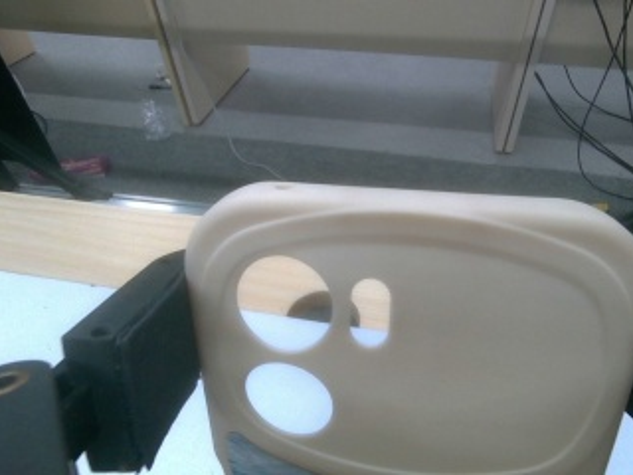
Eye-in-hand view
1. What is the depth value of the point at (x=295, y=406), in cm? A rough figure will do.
23
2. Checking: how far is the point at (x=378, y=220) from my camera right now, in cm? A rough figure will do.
7
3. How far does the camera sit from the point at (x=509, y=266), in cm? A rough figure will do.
7
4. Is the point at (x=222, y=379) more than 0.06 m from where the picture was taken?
yes
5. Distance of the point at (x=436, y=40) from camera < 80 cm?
no
